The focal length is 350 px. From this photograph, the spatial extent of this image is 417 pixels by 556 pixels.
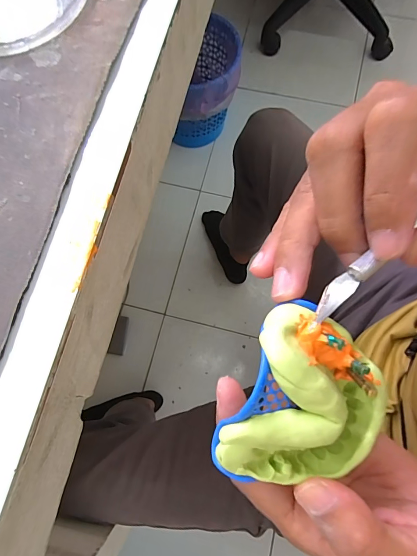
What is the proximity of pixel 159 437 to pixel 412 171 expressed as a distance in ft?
1.30

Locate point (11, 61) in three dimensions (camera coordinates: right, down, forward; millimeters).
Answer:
(-113, -121, 200)

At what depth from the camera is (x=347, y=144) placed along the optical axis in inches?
5.03

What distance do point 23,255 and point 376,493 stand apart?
0.21m

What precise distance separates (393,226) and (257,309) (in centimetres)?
85.0

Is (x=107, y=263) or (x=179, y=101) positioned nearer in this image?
(x=107, y=263)

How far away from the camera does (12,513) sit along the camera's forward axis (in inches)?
5.38

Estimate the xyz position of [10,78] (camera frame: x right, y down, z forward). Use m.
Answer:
(-0.111, -0.109, 0.196)

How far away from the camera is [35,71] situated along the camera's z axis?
0.20 meters

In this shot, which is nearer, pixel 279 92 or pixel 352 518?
pixel 352 518

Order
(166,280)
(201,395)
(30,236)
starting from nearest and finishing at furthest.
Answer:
(30,236) → (201,395) → (166,280)

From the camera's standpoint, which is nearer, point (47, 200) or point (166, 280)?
point (47, 200)

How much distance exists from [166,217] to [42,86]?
85.8cm

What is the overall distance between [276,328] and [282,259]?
0.03 metres

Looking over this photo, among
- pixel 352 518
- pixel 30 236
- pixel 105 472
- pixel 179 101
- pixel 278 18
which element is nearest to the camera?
pixel 352 518

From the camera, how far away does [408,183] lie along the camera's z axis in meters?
0.12

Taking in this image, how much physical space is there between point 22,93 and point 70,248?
0.314 feet

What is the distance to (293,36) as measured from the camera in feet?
4.08

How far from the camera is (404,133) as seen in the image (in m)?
0.12

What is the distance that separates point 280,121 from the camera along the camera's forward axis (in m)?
0.57

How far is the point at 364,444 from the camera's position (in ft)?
0.46

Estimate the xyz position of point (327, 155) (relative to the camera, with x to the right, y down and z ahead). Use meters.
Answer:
(0.041, -0.042, 0.130)

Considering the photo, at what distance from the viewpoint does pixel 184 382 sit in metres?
0.90
